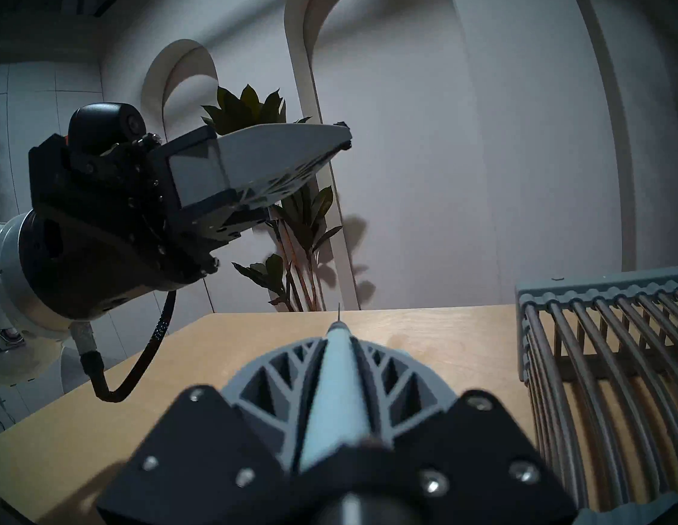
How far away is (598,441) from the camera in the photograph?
93 millimetres

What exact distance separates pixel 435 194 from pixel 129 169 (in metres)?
1.473

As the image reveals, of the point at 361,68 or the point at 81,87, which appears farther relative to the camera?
the point at 81,87

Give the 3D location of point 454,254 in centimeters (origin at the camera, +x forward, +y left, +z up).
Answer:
(148.6, -59.3, 4.0)

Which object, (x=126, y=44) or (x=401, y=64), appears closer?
(x=401, y=64)

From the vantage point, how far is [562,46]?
90.1 centimetres

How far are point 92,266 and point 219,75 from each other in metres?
1.862

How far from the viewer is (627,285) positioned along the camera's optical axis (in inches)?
7.20

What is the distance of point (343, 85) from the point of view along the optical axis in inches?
58.17

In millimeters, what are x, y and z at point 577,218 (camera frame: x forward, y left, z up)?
(1054, -950, 176)

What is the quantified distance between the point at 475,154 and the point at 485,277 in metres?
0.609

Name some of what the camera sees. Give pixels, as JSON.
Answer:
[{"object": "knife", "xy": [332, 394]}]

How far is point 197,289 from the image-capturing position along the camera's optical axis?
2.297 m

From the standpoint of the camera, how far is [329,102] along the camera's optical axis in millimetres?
1534

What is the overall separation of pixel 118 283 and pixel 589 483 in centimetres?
28.1

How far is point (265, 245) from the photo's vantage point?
1735 millimetres

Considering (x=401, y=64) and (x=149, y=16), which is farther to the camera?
(x=149, y=16)

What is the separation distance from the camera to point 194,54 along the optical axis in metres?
1.780
